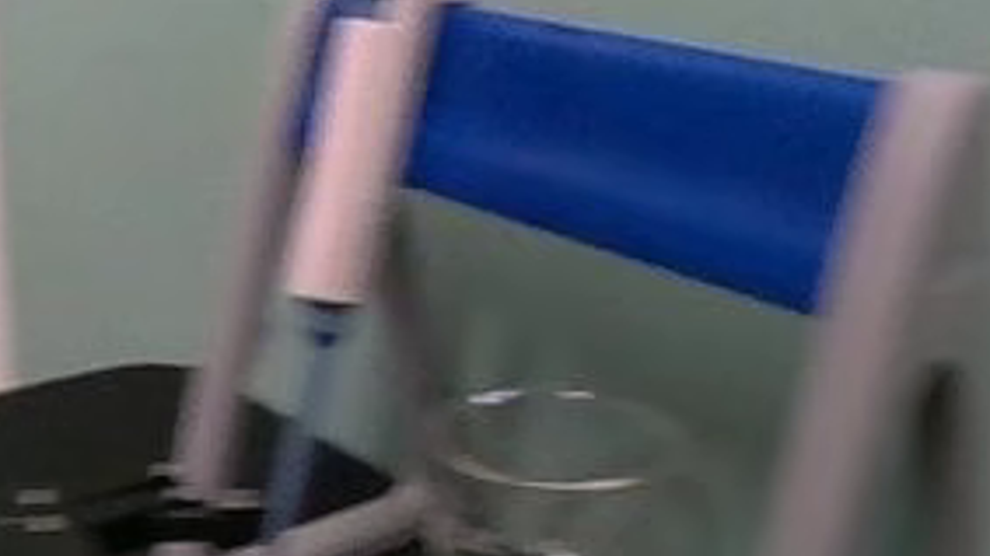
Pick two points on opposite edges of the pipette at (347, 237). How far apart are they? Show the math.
Real size ≈ 3.5 cm
Edges: (291, 227), (380, 244)
Size in pixels = √((380 - 291)² + (244 - 227)²) = 91 px
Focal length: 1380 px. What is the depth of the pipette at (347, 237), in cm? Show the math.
Depth = focal length × real size / size in pixels = 1380 × 3.5 / 91 = 53.1 cm
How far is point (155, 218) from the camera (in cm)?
89.2
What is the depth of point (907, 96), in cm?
36.8
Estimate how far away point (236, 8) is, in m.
0.773
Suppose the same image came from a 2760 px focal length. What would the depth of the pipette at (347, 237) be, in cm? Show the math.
Depth = focal length × real size / size in pixels = 2760 × 3.5 / 91 = 106.2 cm
